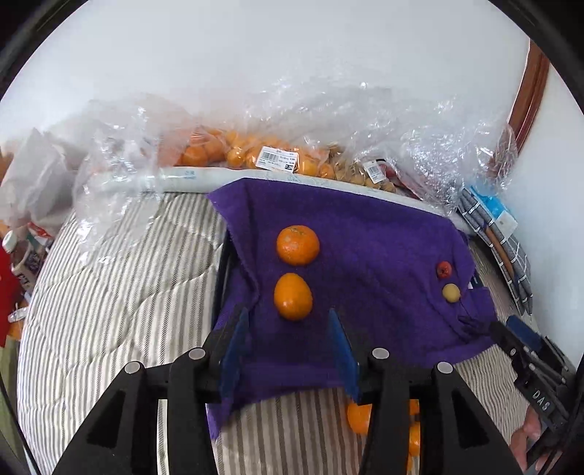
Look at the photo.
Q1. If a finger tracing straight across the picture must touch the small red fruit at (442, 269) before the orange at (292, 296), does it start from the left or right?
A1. Right.

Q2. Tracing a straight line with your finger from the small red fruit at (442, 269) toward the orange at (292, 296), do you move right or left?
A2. Left.

